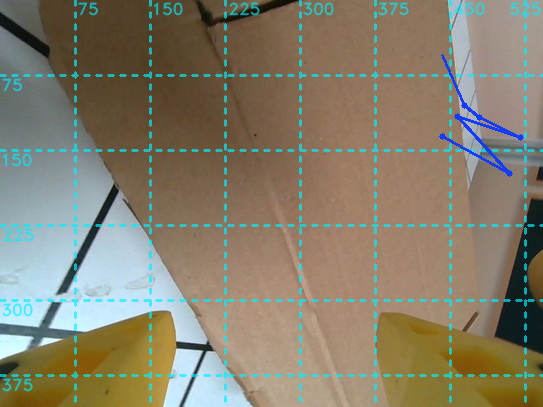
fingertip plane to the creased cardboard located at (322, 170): 3 inches.
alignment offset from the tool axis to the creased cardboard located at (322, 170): Right 1 inch; up 1 inch.
